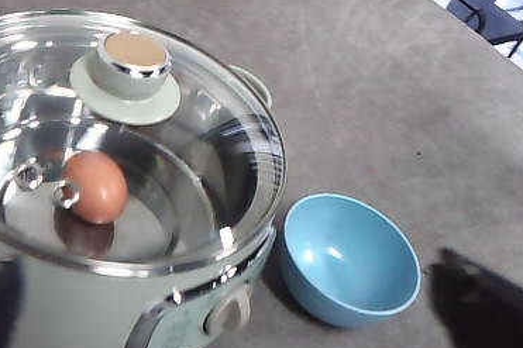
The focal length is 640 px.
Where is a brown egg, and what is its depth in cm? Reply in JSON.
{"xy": [99, 181], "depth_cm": 45.4}
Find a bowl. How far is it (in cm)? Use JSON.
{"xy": [350, 262], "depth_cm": 55.1}
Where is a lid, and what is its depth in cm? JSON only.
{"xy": [33, 89], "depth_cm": 45.4}
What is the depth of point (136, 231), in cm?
51.1
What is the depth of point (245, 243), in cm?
39.3
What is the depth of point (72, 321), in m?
0.354
